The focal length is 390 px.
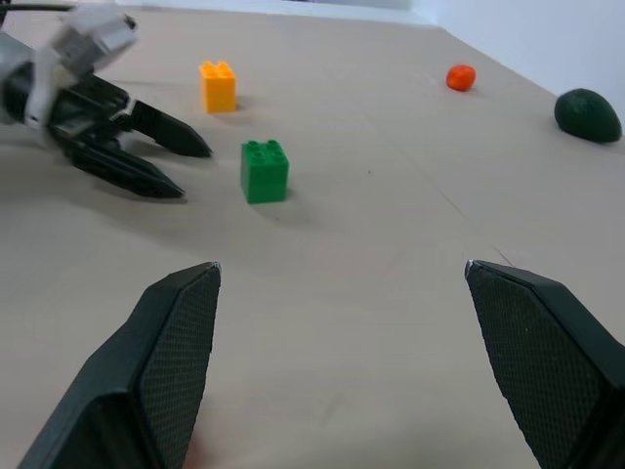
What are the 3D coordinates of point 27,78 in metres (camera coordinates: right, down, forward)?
(-0.194, -0.107, 0.264)

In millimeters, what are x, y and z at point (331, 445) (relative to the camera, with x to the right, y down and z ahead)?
(11, 98, 177)

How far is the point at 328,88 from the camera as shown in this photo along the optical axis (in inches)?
19.50

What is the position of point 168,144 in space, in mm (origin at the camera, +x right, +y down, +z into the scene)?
(-119, -76, 328)

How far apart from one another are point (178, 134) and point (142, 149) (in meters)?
0.036

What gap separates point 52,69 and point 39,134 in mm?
45

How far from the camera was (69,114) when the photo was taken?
269mm

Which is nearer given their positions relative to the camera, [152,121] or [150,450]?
[150,450]

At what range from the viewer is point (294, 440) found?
0.178 metres

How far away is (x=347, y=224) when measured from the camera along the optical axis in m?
0.301

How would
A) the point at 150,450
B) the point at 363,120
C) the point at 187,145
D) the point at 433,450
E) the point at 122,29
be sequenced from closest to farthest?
the point at 150,450, the point at 433,450, the point at 122,29, the point at 187,145, the point at 363,120

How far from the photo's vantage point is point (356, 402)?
19.2cm

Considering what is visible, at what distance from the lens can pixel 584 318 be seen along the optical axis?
0.067 m

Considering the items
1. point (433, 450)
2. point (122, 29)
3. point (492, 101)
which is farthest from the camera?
point (492, 101)

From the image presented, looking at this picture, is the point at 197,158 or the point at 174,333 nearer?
the point at 174,333

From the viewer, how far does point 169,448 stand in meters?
0.065

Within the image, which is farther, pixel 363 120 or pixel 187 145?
pixel 363 120

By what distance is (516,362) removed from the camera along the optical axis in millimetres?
79

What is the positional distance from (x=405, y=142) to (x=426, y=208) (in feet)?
0.382

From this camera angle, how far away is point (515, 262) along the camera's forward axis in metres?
0.300

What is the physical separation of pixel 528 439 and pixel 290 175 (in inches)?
11.17

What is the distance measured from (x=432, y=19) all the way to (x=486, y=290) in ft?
3.182

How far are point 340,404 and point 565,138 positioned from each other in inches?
20.06
